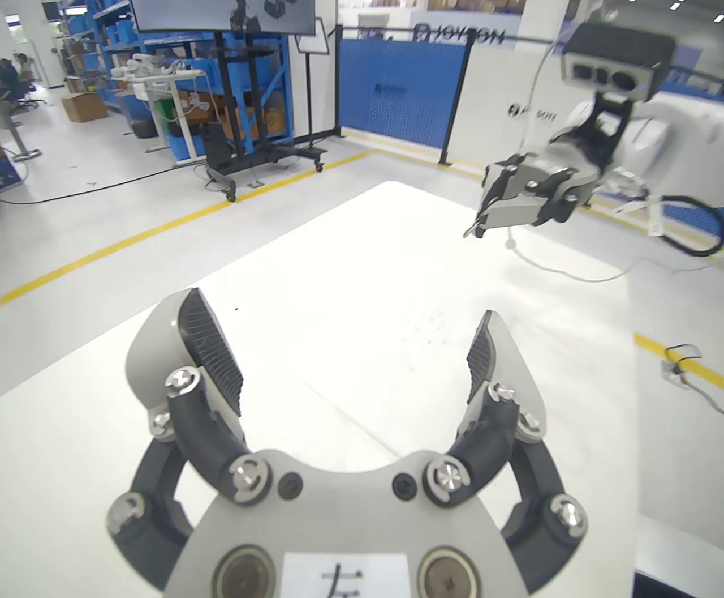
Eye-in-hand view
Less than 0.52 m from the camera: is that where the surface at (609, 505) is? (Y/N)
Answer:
Y
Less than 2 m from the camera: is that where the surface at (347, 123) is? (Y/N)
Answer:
N
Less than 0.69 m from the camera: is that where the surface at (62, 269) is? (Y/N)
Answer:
N
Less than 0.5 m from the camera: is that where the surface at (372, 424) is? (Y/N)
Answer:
Y
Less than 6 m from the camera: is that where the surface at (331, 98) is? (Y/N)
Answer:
Y
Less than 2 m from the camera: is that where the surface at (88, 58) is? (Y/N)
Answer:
N
